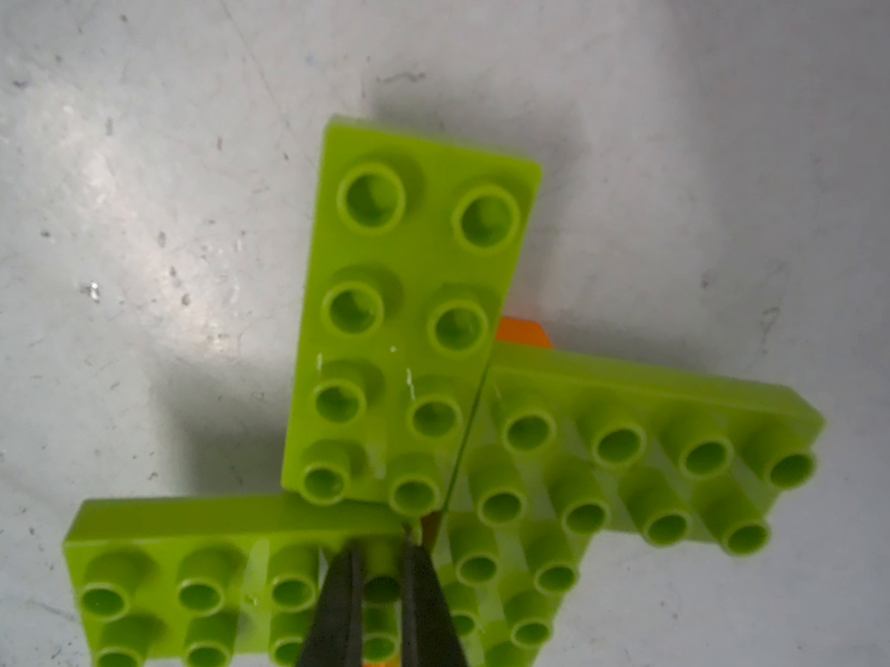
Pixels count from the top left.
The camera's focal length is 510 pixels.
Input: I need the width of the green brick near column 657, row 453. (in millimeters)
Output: I'd say 32 mm.
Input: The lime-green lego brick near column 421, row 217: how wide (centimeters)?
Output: Just about 2.9 cm.
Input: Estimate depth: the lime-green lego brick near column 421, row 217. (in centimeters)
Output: It's roughly 7.3 cm from the lens.
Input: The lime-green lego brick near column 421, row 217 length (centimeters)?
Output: I'd put the lime-green lego brick near column 421, row 217 at 5.9 cm.
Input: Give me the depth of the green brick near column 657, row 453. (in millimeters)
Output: That's 92 mm.
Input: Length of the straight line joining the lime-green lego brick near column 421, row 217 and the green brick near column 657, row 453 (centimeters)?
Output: Best guess: 6.1 cm.
